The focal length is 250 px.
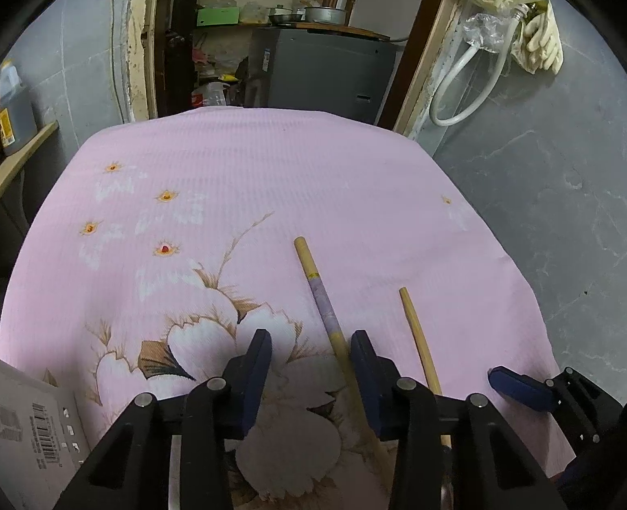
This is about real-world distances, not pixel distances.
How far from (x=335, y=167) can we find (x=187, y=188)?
132mm

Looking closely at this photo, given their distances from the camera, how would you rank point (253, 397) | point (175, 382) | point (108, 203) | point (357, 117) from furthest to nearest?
point (357, 117) > point (108, 203) > point (175, 382) > point (253, 397)

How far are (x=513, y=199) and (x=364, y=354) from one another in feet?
2.085

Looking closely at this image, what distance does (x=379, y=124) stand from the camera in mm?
748

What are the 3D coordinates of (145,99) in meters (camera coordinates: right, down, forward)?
(-0.365, -0.355, 0.381)

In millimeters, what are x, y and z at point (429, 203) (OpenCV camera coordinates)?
(118, -53, 233)

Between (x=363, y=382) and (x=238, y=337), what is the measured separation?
6.7 cm

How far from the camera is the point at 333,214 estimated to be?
7.33 inches

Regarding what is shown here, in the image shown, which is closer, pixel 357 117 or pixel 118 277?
pixel 118 277

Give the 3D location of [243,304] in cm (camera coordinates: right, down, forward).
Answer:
(-3.8, 2.7, 13.0)

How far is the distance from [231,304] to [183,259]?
0.140 ft

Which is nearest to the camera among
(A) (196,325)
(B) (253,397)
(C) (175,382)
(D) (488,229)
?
(B) (253,397)

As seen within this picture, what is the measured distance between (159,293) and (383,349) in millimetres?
131

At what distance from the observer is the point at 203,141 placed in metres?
0.201

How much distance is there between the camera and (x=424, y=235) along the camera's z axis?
0.198 meters

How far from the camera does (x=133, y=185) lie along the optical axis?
0.512 feet

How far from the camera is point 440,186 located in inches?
10.43

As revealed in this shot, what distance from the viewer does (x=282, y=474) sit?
0.267 feet

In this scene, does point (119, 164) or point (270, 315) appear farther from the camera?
point (119, 164)

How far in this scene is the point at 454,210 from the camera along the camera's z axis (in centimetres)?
23.9

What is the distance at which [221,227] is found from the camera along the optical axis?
156 millimetres

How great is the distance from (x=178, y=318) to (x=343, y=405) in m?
0.097

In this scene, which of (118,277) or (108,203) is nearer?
(118,277)
